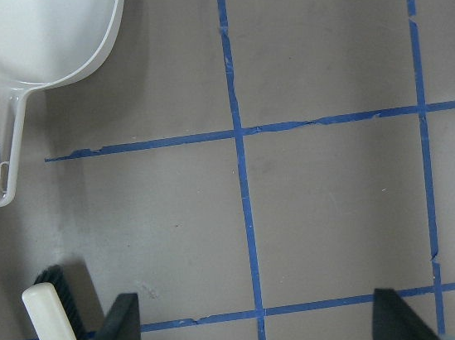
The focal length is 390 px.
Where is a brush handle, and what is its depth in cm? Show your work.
Position in the image: (41, 301)
Opposite edges: (33, 323), (64, 310)
Apparent span = sqrt((64 - 33)^2 + (323 - 310)^2) = 34 px
Physical span ≈ 4.0 cm
Depth = focal length * physical span / apparent span = 390 * 4.0 / 34 = 45.9 cm
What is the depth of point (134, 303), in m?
0.139
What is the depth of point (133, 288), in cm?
50.6
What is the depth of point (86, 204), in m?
0.499
